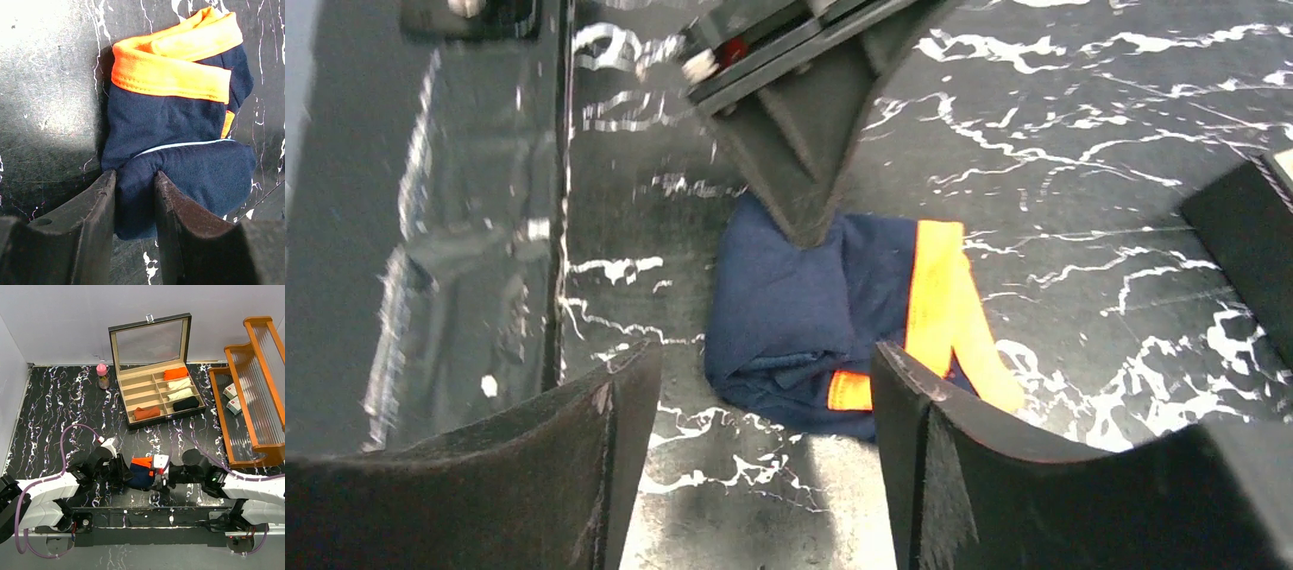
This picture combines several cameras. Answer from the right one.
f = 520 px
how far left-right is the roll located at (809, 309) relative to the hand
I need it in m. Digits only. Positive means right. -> +0.016
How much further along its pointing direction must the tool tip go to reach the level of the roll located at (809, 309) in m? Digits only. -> 0.044
